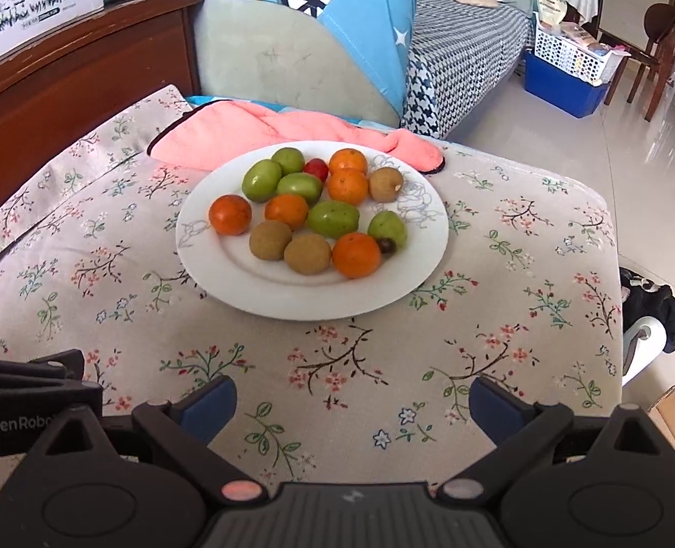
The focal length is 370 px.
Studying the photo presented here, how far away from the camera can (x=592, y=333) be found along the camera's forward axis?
225mm

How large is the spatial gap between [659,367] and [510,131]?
0.930 m

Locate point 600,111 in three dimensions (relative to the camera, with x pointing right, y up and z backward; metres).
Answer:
(1.351, 0.872, -1.468)

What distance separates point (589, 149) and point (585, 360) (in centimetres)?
133.2

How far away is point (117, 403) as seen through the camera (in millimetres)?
187

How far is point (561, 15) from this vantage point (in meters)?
1.080

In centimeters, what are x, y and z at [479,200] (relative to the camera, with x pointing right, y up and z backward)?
(12.8, 6.8, -32.0)

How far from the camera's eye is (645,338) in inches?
15.49

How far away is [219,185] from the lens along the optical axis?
0.303 metres

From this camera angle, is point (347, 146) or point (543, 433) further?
point (347, 146)

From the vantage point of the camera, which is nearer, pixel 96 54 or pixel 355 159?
pixel 355 159

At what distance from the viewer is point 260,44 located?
426 mm

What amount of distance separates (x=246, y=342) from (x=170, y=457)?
0.156m

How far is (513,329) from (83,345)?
292mm

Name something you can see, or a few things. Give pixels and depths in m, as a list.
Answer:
- pink towel (256, 129): 0.351 m
- white plate (266, 301): 0.223 m
- sofa (281, 54): 0.424 m

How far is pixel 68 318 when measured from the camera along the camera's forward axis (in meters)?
0.227

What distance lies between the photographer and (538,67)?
4.394 feet

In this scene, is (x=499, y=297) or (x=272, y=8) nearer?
(x=499, y=297)
